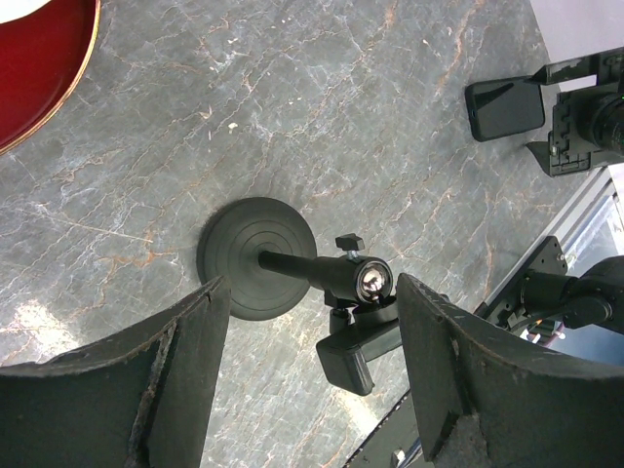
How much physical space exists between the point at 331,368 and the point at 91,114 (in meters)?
0.258

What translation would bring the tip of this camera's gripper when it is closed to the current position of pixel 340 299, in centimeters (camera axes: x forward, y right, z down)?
(7.4, 1.5, 1.9)

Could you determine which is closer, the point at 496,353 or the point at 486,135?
the point at 496,353

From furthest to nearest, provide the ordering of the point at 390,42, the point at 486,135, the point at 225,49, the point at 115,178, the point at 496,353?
the point at 486,135, the point at 390,42, the point at 225,49, the point at 115,178, the point at 496,353

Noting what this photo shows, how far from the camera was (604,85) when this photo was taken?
41.7 centimetres

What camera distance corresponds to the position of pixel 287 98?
367 millimetres

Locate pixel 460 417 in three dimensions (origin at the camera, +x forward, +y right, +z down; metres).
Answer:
(0.084, 0.032, 0.040)

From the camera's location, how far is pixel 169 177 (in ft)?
1.039

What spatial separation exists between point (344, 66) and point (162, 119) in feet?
0.640

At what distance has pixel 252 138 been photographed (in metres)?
0.350

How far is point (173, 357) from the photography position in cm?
9.1

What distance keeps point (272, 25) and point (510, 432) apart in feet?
1.252

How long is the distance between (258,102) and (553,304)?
1.438ft

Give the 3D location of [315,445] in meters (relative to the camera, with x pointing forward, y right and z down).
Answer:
(0.389, -0.002, 0.215)

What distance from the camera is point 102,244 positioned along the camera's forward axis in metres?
0.294

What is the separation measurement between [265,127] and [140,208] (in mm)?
133

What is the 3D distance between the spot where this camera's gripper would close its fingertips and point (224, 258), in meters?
0.192

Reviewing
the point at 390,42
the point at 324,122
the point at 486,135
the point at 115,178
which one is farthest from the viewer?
the point at 486,135

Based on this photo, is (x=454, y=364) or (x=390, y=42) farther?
(x=390, y=42)

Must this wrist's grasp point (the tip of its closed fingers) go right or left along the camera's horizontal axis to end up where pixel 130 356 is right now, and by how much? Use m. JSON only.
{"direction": "left", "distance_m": 0.035}

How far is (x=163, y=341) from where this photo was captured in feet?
0.281

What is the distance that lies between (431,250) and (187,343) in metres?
0.400

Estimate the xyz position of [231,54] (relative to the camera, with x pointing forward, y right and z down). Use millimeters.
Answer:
(340, -77, -162)

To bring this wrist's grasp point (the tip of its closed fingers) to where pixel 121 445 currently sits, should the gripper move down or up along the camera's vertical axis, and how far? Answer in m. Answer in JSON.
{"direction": "down", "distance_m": 0.019}

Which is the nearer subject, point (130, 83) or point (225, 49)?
point (130, 83)

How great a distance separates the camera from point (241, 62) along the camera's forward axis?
0.345 meters

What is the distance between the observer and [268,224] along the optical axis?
13.61 inches
